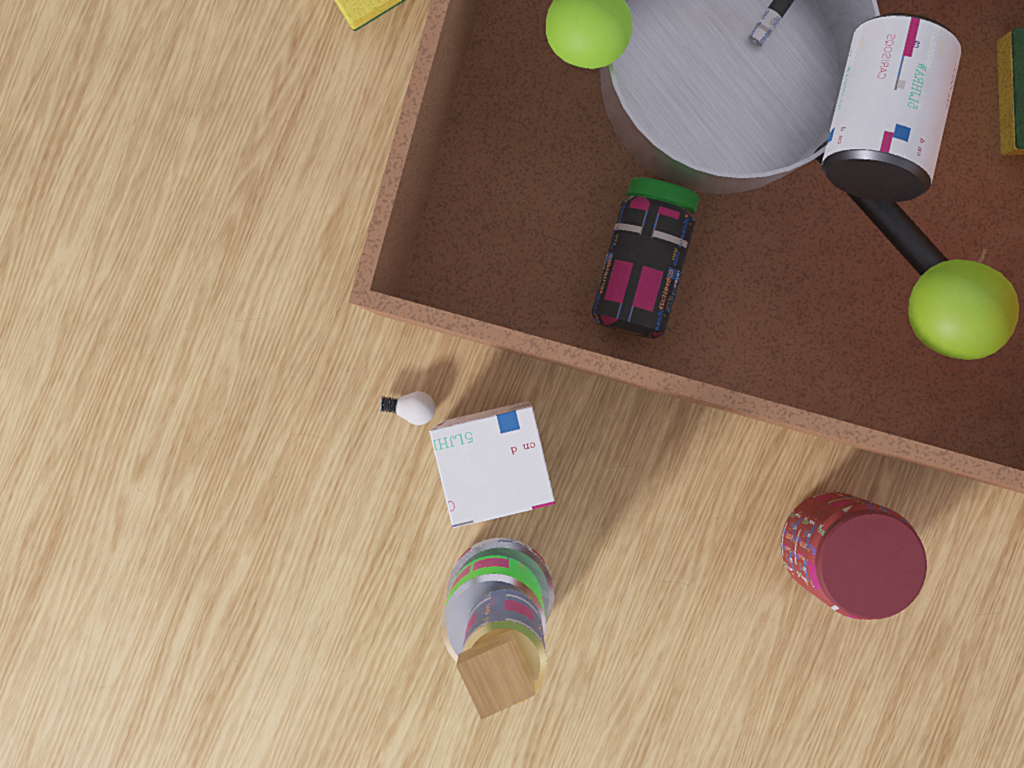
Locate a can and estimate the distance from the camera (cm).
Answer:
(892, 108), 93.6 cm

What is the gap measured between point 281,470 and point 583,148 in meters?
0.36

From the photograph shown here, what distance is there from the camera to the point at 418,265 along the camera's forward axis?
1.14 meters

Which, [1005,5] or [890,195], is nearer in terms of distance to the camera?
[890,195]

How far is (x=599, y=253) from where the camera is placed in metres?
1.14

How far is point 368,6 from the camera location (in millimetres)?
1110

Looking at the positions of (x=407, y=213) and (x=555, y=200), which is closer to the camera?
(x=407, y=213)

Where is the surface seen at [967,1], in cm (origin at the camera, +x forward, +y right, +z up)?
(113.7, 36.6, 30.8)

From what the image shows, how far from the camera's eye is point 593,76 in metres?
1.14

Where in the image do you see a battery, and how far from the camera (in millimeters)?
(769, 21), 1118 millimeters

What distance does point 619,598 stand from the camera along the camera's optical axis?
114.4cm

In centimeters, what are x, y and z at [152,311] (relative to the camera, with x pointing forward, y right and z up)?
(114.1, -29.0, 5.9)

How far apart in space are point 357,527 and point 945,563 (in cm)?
47.7

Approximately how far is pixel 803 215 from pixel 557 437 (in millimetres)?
267

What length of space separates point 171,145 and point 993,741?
82.1 centimetres

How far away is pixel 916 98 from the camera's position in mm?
939

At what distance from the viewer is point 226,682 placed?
1.14 m

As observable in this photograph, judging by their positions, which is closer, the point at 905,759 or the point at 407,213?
the point at 407,213

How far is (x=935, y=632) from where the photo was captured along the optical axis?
1.14 meters
